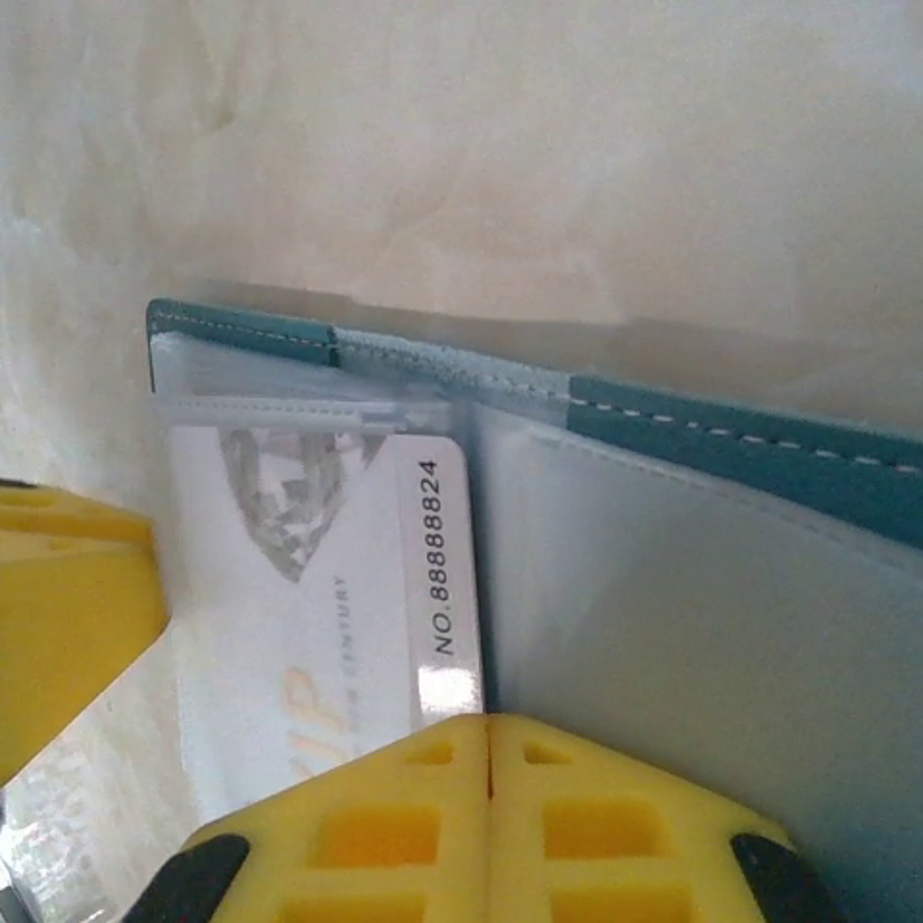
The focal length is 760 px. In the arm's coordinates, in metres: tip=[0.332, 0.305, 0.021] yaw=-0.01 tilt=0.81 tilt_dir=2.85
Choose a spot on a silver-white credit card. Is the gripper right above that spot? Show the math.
Silver-white credit card: pixel (329, 579)
Where the gripper would land: (537, 724)
Error right in the image ≈ -0.027 m
Error up in the image ≈ 0.017 m
Image right, in the arm's axes = (cos(yaw), sin(yaw)) = (cos(-0.01), sin(-0.01)) = (1.000, -0.010)
Image up, in the arm's axes = (-sin(yaw), cos(yaw)) = (0.010, 1.000)
Move = error right × image right + error up × image up = -0.027 × (1.000, -0.010) + 0.017 × (0.010, 1.000) = (-0.027, 0.017) m
New position = tip + move = (0.332, 0.305) + (-0.027, 0.017) = (0.305, 0.322) m
Distance to move = √((-0.027)² + 0.017²) = 0.032 m
Lined up (within 0.02 m)? 0.032 ≥ 0.02, so no
